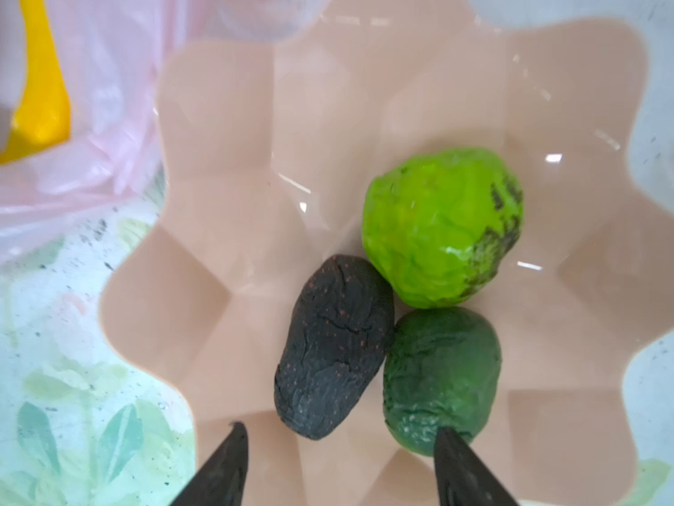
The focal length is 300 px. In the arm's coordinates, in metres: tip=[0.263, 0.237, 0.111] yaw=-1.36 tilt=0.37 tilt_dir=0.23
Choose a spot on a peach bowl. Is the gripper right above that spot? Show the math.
Peach bowl: at (289, 119)
Where the gripper would land: (339, 377)
Gap right in the picture ≈ -0.025 m
Gap up in the picture ≈ 0.114 m
Picture right, in the arm's axes = (cos(yaw), sin(yaw)) = (cos(-1.36), sin(-1.36)) = (0.209, -0.978)
Picture up, in the arm's axes = (-sin(yaw), cos(yaw)) = (0.978, 0.209)
Move = gap right × picture right + gap up × picture up = -0.025 × (0.209, -0.978) + 0.114 × (0.978, 0.209) = (0.106, 0.048) m
Target = tip + move = (0.263, 0.237) + (0.106, 0.048) = (0.369, 0.285) m
Distance to move = √(0.106² + 0.048²) = 0.116 m
Lined up (within 0.02 m)? 0.116 ≥ 0.02, so no
